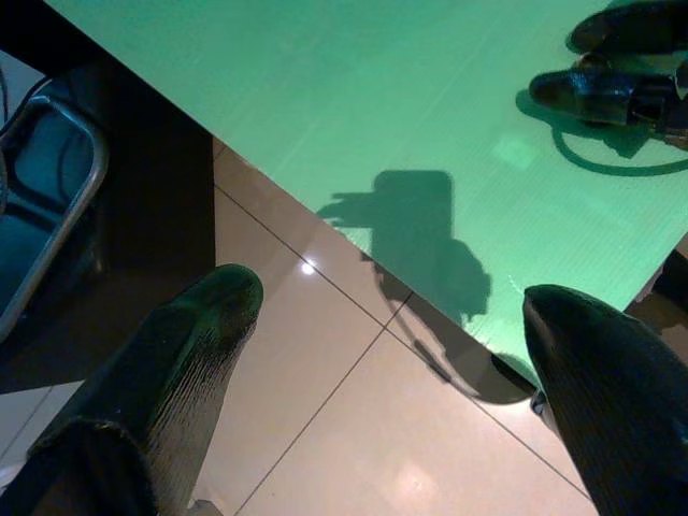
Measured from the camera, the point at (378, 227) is 0.27 m away.
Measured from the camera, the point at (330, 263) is 0.84 m away.
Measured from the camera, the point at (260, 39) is 0.31 m away.
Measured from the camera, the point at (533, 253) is 0.25 m away.
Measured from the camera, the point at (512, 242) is 0.25 m away.
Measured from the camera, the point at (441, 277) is 0.26 m away.
